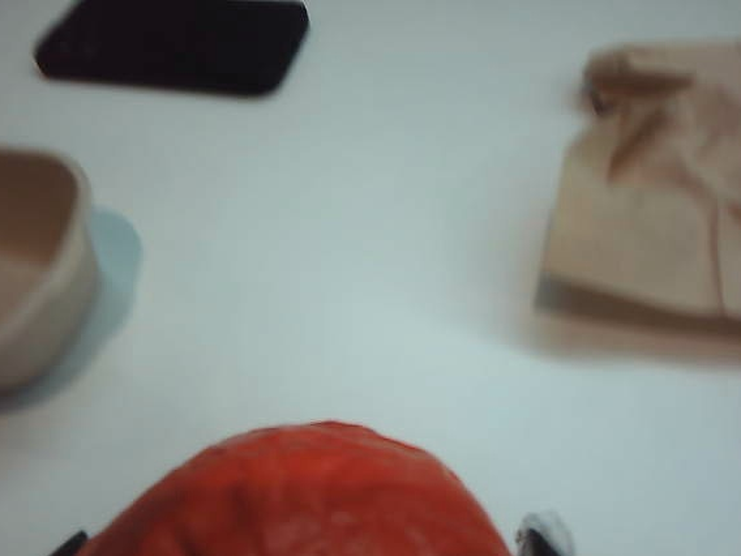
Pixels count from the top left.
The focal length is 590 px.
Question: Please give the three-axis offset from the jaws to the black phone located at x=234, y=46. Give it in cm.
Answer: 8.0 cm to the left / 3.0 cm up / 32.7 cm forward.

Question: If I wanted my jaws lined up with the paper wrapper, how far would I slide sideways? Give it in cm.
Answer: 12.2 cm to the right.

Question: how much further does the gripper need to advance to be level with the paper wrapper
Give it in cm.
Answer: 15.8 cm.

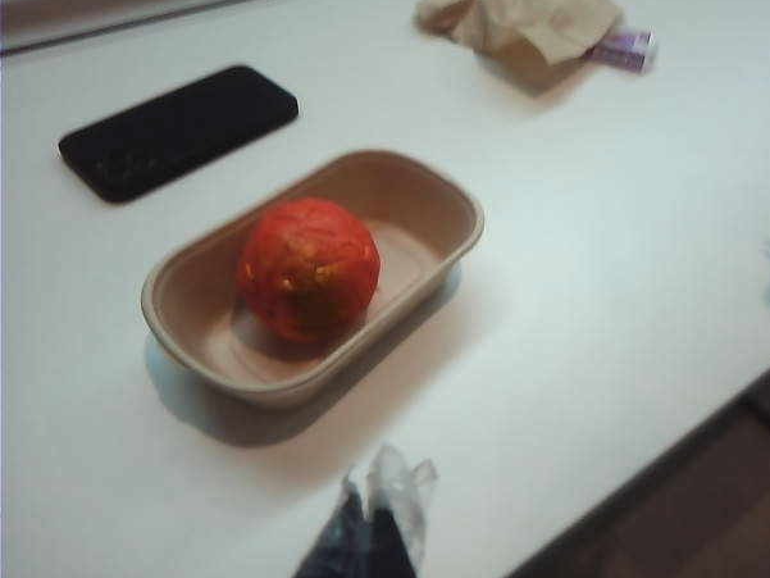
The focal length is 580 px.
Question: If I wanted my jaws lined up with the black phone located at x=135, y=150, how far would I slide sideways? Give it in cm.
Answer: 19.7 cm to the left.

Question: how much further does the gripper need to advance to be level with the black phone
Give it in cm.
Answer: 34.3 cm.

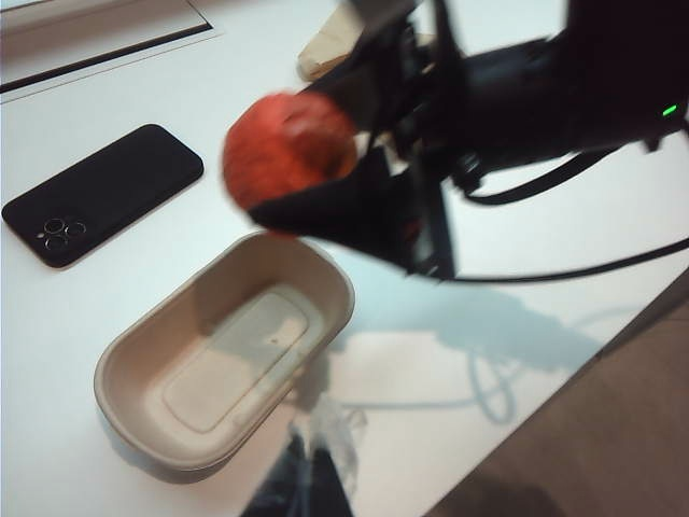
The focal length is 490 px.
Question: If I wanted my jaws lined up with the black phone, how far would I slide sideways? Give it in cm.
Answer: 23.6 cm to the left.

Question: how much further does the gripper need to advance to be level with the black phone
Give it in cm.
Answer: 33.2 cm.

